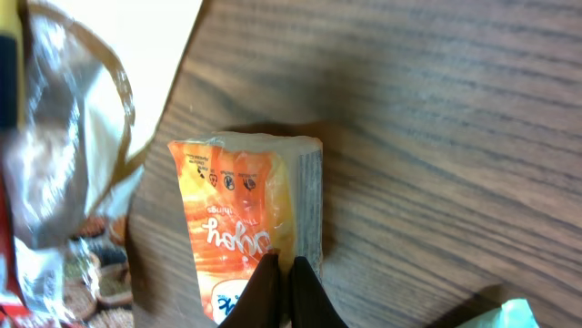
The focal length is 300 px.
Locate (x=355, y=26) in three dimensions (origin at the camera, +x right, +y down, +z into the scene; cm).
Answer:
(2.6, -5.3, 11.4)

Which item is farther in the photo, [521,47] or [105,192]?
[105,192]

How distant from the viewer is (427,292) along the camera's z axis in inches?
4.98

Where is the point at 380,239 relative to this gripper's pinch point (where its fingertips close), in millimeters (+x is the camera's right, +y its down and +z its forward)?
(40, -2, 32)

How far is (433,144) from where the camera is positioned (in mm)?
116

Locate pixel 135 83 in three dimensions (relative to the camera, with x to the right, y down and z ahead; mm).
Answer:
(-65, -34, 124)

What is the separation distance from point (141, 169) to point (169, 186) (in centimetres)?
1.7

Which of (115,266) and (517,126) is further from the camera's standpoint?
(115,266)

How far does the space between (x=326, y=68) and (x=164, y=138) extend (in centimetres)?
8.1

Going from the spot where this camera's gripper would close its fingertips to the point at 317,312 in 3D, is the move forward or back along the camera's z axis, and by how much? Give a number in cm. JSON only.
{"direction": "back", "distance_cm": 3.6}

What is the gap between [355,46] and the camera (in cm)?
11.5

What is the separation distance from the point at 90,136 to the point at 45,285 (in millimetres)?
66

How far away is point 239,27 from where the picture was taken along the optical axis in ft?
0.403

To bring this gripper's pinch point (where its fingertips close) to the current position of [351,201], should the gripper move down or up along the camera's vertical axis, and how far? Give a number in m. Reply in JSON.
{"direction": "up", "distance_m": 0.018}

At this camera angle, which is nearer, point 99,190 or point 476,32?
point 476,32

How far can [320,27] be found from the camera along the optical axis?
0.116 meters

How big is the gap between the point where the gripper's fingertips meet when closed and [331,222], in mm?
41

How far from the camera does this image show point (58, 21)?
10.5cm

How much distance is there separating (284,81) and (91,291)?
5.01 inches

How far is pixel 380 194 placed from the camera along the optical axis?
0.123 meters

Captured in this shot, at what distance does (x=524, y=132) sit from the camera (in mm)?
109

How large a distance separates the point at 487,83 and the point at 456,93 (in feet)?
0.037

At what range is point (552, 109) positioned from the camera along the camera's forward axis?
0.105 meters

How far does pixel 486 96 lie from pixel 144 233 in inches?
6.55

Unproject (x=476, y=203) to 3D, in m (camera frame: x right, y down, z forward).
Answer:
(0.075, 0.016, 0.116)
